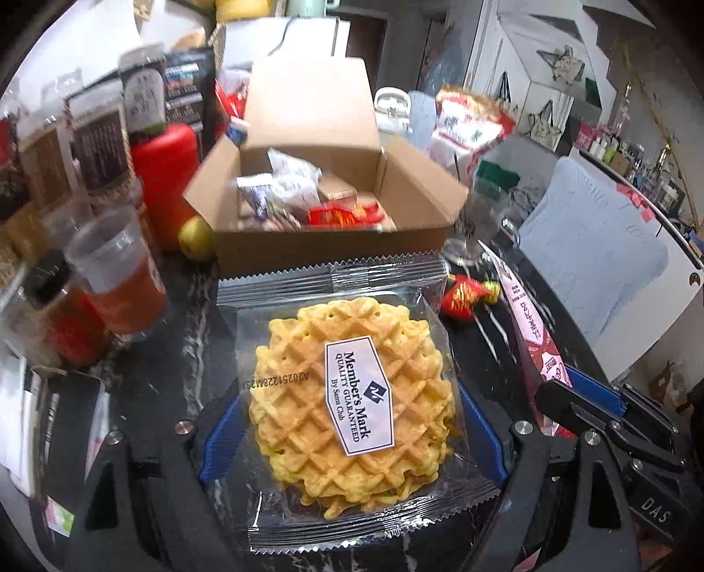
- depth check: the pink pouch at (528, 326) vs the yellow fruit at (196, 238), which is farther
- The farther one is the yellow fruit.
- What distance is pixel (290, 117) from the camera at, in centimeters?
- About 36.4 centimeters.
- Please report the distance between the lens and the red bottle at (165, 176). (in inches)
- Depth: 8.9 inches.
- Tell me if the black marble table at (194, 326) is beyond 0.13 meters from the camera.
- Yes.
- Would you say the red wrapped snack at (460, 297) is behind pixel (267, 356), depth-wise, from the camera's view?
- Yes.
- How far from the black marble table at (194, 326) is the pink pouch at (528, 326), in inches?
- Best guess: 10.8 inches.
